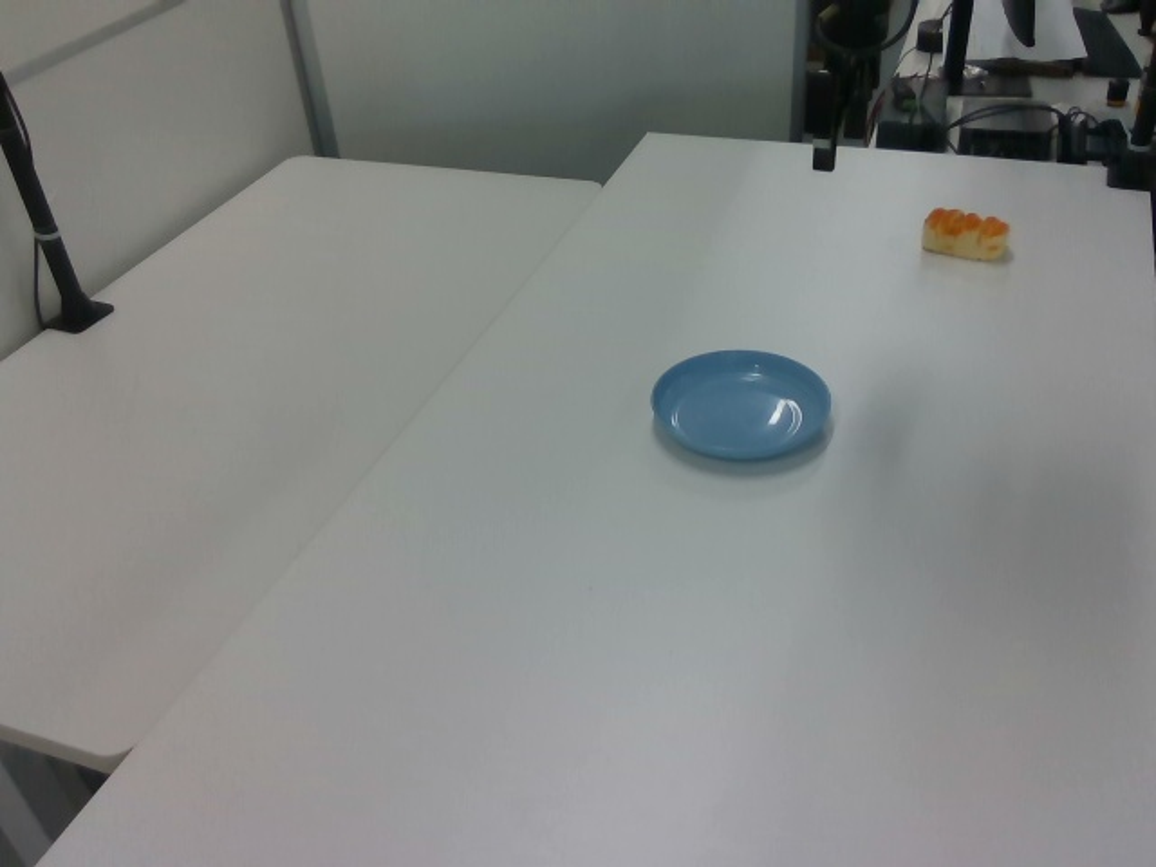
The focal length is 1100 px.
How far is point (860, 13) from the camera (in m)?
1.022
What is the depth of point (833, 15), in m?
1.029
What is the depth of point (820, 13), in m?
1.038
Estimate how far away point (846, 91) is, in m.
1.068
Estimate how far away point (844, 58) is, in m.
1.051
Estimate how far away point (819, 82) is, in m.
1.038
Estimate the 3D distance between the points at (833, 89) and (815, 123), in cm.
3.7
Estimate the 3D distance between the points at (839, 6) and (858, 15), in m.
0.026
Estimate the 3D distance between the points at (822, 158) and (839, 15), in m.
0.133
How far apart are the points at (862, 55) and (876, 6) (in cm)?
7.0
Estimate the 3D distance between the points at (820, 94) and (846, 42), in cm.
5.3
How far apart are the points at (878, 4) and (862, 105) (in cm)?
13.6
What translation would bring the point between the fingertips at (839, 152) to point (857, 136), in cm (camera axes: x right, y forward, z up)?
2.6, 2.7, 2.4
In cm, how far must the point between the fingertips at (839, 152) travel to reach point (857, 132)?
4.5
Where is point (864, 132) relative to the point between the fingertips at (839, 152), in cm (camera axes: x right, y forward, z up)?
3.2, 2.1, 2.6
